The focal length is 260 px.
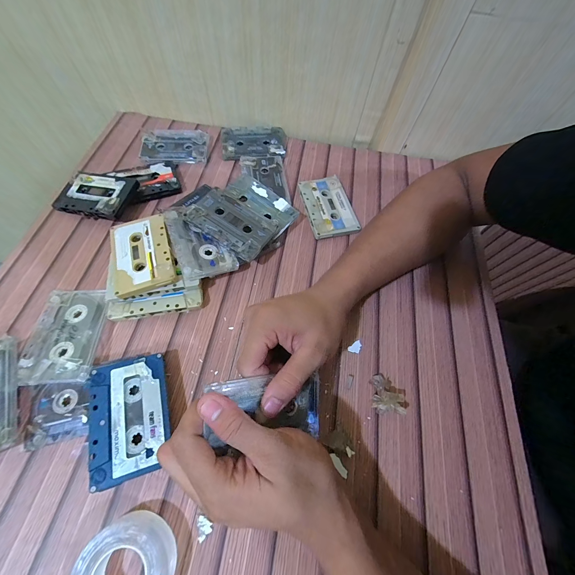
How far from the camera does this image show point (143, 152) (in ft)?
1.31

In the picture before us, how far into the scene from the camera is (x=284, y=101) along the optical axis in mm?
400

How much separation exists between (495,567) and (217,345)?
31.1 cm

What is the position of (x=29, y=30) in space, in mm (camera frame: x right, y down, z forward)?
(-361, -359, 363)

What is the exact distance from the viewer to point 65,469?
23.2 cm

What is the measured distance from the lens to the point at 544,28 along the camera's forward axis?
0.938 feet

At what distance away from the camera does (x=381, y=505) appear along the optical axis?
0.763ft

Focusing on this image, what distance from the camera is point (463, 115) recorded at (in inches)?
14.83

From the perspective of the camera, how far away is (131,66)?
0.38 metres

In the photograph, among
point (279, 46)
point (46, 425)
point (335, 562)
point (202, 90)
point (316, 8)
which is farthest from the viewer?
point (202, 90)

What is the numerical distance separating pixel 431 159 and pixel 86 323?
21.31 inches

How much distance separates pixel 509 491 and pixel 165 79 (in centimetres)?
65.3

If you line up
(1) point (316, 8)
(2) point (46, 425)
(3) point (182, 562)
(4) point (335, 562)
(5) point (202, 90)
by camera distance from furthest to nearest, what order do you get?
(5) point (202, 90)
(1) point (316, 8)
(2) point (46, 425)
(3) point (182, 562)
(4) point (335, 562)

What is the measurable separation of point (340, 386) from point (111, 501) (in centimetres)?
22.6

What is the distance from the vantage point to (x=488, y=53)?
312 mm

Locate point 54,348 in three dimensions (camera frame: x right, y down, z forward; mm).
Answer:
(-235, 62, 262)

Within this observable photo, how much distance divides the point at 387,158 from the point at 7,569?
62.0 centimetres

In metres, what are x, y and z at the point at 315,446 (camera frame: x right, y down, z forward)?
(0.021, 0.116, 0.190)

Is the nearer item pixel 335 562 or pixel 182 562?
pixel 335 562

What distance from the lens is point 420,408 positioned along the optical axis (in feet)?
0.88

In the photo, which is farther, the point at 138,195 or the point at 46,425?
the point at 138,195

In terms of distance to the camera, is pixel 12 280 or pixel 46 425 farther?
pixel 12 280

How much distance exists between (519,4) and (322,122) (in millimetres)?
240
